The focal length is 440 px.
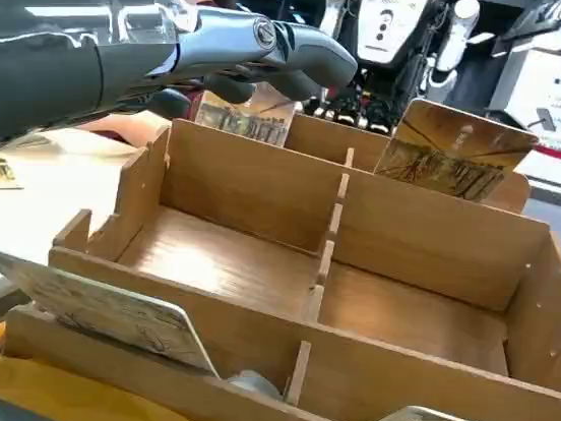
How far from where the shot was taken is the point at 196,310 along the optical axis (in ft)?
0.49

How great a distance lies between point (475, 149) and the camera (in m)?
0.20

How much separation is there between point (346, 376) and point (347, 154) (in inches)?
5.19

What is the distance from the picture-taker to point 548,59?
5.16 meters

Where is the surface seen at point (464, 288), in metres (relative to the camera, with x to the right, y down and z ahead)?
(0.092, 0.039, 0.228)

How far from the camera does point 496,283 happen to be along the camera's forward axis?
225 millimetres

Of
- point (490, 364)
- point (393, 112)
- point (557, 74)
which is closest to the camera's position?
point (490, 364)

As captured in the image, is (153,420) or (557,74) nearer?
(153,420)

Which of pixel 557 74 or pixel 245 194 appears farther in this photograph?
pixel 557 74

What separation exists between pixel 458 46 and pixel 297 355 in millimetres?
1959

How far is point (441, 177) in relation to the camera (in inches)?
8.35

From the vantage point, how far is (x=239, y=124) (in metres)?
0.24

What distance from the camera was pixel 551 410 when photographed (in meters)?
0.14

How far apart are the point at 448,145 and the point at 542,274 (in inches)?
2.86

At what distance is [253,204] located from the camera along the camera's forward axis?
0.775 feet

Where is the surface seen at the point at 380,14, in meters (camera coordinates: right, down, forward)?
(0.416, -0.821, 1.841)

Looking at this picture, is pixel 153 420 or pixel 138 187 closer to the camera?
pixel 153 420

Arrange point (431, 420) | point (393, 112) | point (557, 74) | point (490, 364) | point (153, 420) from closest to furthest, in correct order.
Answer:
point (431, 420), point (153, 420), point (490, 364), point (393, 112), point (557, 74)

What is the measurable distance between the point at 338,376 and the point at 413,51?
1.97 m

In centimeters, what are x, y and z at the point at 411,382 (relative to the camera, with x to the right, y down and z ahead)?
(4.2, 5.6, 14.7)

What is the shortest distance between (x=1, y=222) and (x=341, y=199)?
268 mm

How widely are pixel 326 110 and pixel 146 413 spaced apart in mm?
1996

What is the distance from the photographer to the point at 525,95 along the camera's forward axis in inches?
210.49
